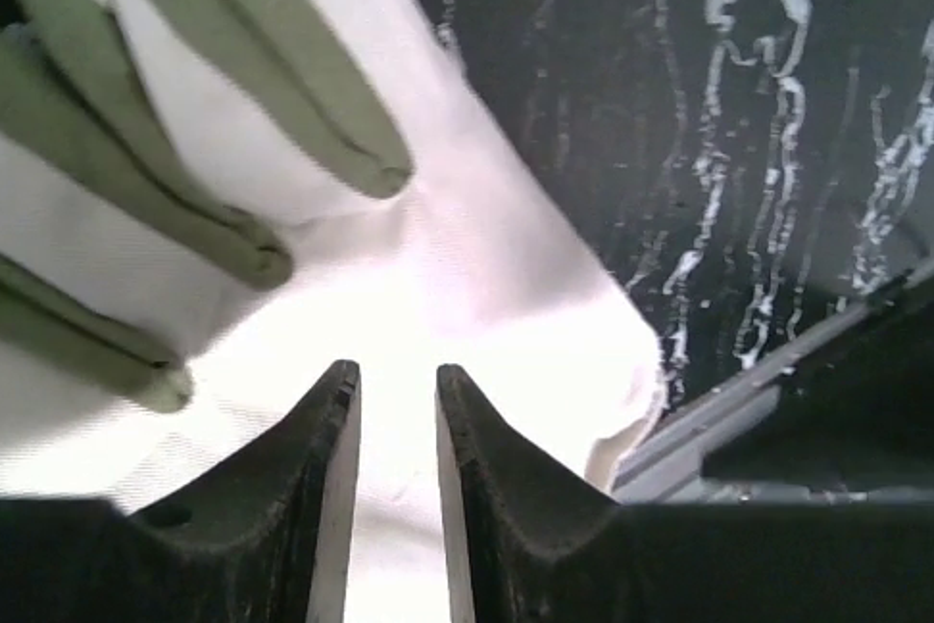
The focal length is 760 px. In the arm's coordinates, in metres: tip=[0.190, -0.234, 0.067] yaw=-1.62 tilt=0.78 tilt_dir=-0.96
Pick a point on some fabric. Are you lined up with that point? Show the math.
Fabric: at (460, 266)
Going straight down, the gripper lands at: (323, 327)
Gap right in the image ≈ 0.040 m
Gap up in the image ≈ 0.005 m
Image right, in the arm's axes = (cos(yaw), sin(yaw)) = (cos(-1.62), sin(-1.62)) = (-0.049, -0.999)
Image up, in the arm's axes = (-sin(yaw), cos(yaw)) = (0.999, -0.049)
Move = gap right × image right + gap up × image up = 0.040 × (-0.049, -0.999) + 0.005 × (0.999, -0.049) = (0.003, -0.040) m
Target = tip + move = (0.190, -0.234) + (0.003, -0.040) = (0.193, -0.274) m
Distance to move = √(0.003² + (-0.040)²) = 0.040 m
Lined up (within 0.02 m)? 0.040 ≥ 0.02, so no
